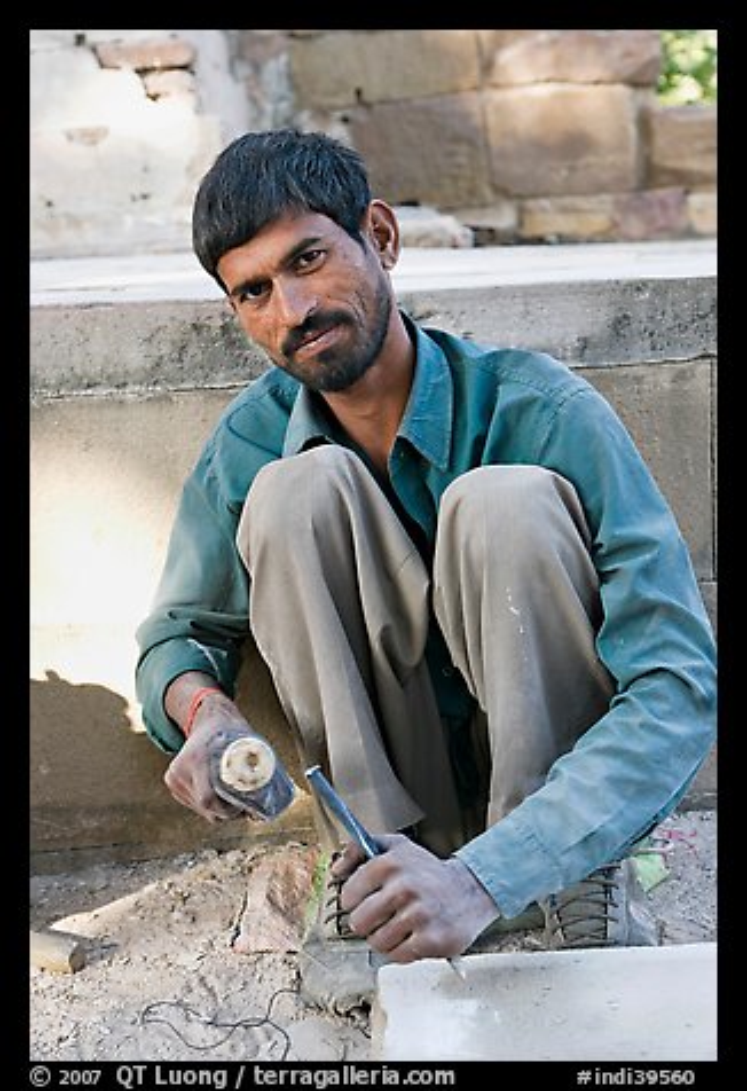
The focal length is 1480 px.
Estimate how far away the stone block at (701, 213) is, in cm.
544.9
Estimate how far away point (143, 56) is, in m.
4.371
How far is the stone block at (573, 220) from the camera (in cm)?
541.0
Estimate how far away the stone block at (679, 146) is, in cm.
541.8
